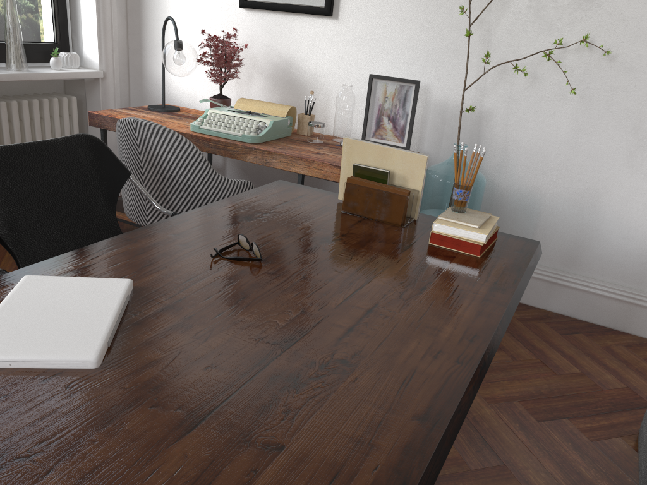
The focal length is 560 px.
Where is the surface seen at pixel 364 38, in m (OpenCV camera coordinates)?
(0.23, -1.22, 3.16)

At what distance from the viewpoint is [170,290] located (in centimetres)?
126

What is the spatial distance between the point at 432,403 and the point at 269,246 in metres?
0.74

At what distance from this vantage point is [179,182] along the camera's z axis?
97.1 inches

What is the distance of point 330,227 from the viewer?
1.75 meters

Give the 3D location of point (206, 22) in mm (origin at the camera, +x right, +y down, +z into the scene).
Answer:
(-755, -1496, 3607)

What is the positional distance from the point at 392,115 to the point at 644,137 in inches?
48.3

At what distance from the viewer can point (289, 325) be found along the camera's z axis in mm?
1161

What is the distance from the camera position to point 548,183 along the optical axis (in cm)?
293

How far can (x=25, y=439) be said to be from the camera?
0.79m

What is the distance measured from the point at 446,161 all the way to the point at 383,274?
1540 millimetres

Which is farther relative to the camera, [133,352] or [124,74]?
[124,74]

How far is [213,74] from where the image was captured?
3.31 meters

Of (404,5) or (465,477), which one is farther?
(404,5)

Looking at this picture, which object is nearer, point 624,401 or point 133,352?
point 133,352

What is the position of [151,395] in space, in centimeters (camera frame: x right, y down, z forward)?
(-28, 23, 91)

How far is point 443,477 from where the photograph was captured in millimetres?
1840

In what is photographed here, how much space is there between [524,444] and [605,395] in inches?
22.8

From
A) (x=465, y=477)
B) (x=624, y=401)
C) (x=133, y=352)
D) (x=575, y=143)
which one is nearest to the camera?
(x=133, y=352)

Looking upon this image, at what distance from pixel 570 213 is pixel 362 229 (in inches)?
64.9

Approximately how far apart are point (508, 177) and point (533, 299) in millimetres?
699

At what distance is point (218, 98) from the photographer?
338 centimetres

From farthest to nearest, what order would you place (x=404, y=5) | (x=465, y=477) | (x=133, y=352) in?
(x=404, y=5)
(x=465, y=477)
(x=133, y=352)
